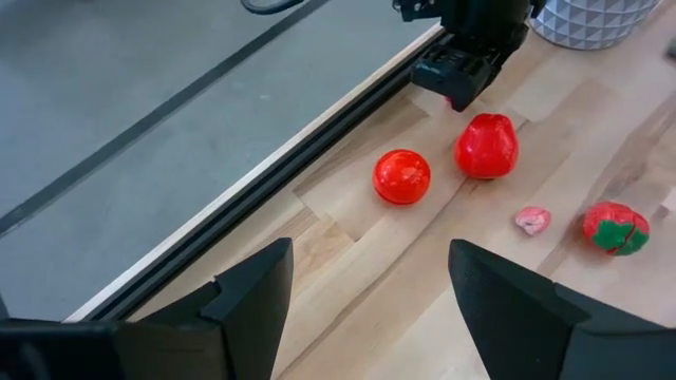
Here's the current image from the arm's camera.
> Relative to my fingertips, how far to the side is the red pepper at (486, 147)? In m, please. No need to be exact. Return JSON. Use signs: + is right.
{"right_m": 0.12}
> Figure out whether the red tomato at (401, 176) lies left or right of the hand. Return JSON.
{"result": "right"}
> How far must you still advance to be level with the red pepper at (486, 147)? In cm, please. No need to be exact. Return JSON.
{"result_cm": 21}
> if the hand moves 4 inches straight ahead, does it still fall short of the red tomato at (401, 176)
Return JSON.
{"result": true}
